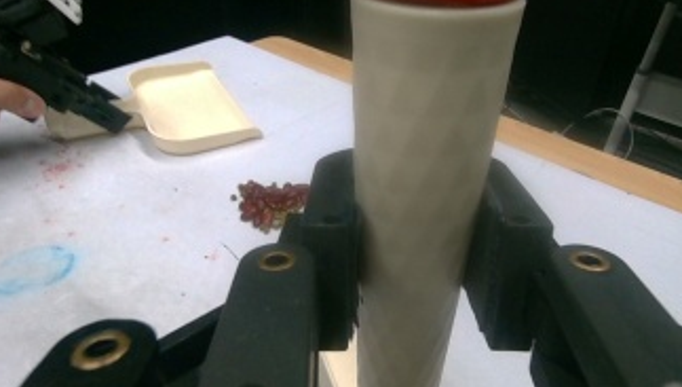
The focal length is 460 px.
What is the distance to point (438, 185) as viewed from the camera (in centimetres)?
7.5

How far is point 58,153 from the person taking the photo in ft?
1.465

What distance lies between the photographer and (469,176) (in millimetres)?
76

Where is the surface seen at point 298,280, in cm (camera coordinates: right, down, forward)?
(-0.6, 1.3, 6.8)

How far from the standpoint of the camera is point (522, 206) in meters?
0.079

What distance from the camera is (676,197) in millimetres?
436

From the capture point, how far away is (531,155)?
1.612 ft

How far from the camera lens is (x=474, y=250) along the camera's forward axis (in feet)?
0.284

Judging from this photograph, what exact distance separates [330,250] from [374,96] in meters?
0.026

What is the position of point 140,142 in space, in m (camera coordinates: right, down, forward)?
(-0.198, -0.051, 0.465)

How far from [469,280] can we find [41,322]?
0.991 feet

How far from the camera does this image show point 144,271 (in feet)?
1.086

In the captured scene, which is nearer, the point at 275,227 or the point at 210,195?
the point at 275,227

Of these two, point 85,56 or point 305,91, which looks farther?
point 85,56

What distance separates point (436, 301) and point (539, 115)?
196.4cm

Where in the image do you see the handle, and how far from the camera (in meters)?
(433, 185), 0.075 meters

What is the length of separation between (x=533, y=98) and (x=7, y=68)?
73.16 inches

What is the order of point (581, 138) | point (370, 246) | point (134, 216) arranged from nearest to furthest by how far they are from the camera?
point (370, 246) → point (134, 216) → point (581, 138)
